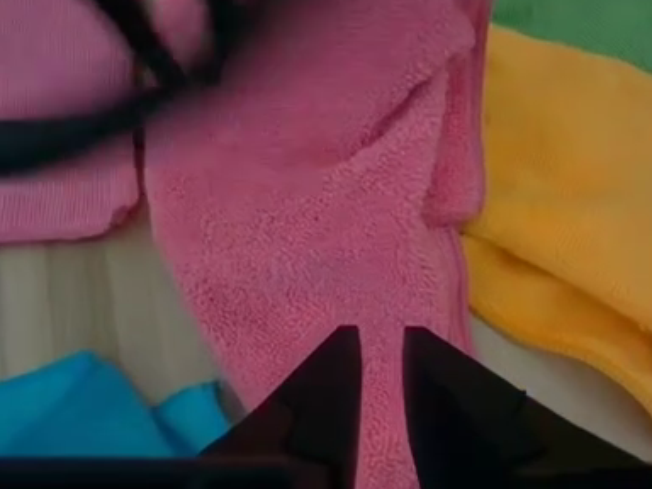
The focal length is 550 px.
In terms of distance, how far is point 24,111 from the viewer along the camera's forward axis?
0.891 ft

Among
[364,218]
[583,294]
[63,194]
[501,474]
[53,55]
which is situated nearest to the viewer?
[501,474]

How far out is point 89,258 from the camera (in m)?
0.237

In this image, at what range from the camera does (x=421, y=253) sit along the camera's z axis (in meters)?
0.185

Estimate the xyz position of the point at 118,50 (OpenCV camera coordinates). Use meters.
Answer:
(-0.105, -0.098, 0.282)

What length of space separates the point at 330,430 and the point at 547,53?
0.249 m

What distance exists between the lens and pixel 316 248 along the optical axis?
190mm

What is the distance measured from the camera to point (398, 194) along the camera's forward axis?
18.6 cm

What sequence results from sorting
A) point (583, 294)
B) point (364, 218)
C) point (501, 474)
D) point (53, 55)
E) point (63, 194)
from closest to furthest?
point (501, 474)
point (364, 218)
point (583, 294)
point (63, 194)
point (53, 55)

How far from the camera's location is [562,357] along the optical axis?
21.7 cm

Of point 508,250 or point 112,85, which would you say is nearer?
point 508,250

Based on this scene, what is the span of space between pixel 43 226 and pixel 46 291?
3.0cm

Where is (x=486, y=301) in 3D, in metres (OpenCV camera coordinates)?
(0.066, 0.023, 0.224)

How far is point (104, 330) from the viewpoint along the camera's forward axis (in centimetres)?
22.5

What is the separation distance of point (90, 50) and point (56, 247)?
0.355ft

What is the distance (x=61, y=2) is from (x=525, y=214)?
25.7cm

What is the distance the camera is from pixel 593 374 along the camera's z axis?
21.5cm

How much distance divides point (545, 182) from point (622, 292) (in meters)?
0.055

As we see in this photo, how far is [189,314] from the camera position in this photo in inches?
8.88

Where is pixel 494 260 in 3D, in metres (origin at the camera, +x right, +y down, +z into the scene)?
(0.071, 0.007, 0.228)

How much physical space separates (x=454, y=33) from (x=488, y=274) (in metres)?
0.097

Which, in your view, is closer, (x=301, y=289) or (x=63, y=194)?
(x=301, y=289)

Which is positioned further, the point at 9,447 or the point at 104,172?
the point at 104,172
